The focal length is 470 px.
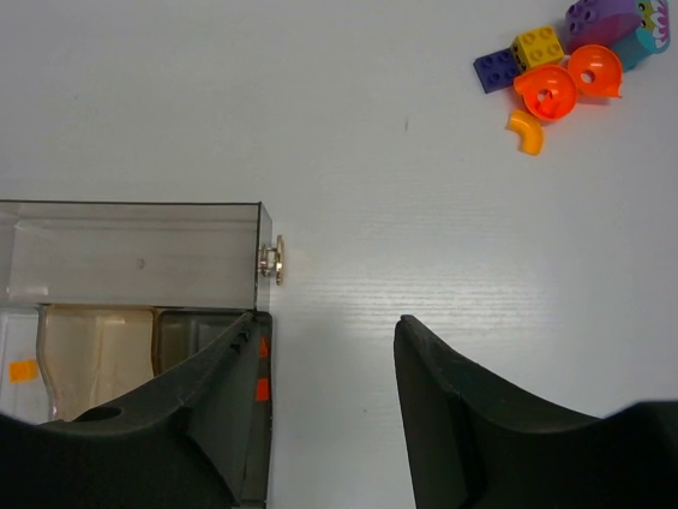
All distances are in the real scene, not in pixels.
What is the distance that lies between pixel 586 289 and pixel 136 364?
1.247ft

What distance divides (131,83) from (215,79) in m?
0.07

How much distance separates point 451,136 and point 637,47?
169 mm

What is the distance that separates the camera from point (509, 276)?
39.9cm

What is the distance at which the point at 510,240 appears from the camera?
0.40m

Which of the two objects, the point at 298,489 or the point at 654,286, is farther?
the point at 654,286

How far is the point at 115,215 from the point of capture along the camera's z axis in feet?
1.31

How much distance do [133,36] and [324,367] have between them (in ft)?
1.12

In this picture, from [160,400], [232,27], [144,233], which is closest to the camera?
[160,400]

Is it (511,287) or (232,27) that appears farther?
(232,27)

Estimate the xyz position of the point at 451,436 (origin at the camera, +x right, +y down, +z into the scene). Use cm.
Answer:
(1.9, 3.0, 7.9)

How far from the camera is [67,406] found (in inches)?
13.76

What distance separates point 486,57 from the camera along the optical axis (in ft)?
1.35

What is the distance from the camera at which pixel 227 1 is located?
0.43 metres

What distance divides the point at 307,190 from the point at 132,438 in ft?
1.18

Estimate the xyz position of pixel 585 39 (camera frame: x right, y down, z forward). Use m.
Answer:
(0.211, -0.184, 0.402)

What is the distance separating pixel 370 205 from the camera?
1.328ft

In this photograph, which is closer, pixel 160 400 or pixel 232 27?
pixel 160 400

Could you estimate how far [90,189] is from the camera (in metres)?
0.40

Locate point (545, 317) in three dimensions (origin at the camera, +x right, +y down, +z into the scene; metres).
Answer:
(0.172, 0.053, 0.394)

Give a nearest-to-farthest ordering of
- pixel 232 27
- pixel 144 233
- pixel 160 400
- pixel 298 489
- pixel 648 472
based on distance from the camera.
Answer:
pixel 648 472, pixel 160 400, pixel 298 489, pixel 144 233, pixel 232 27

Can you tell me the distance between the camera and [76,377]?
1.184 ft

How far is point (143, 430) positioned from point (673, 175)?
48.5 centimetres
